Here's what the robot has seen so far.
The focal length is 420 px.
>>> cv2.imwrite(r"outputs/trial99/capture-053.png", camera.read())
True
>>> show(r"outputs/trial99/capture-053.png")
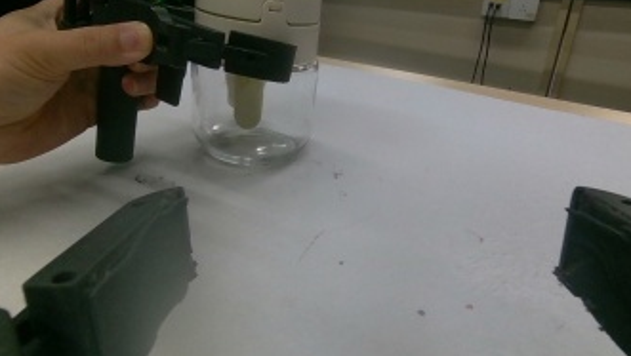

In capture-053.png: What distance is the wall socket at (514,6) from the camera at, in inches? 50.8 inches
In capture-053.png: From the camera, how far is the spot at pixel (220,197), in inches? 10.3 inches
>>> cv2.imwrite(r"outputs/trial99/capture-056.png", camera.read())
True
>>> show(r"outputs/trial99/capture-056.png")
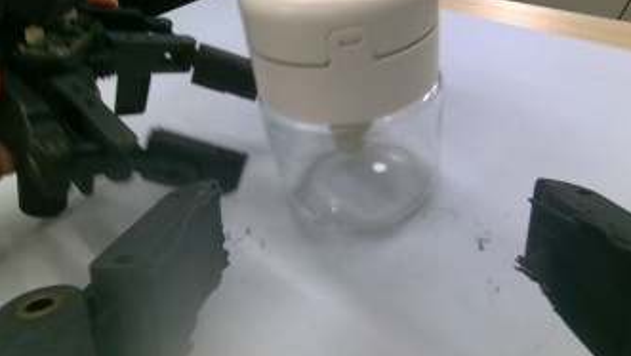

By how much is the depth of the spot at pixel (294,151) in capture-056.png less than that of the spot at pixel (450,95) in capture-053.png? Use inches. 9.1 inches
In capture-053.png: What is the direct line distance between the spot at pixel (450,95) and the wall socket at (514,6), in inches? 43.6 inches
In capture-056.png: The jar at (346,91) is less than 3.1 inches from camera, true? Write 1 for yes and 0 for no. 0
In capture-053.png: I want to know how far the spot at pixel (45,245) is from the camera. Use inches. 8.8 inches
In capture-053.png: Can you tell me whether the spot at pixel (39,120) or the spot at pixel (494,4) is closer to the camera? The spot at pixel (39,120)
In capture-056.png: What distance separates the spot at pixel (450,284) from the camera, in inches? 7.0 inches
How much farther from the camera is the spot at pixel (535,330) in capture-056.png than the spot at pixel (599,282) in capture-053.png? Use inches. 3.1 inches
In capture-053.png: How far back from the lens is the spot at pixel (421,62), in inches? 60.4 inches
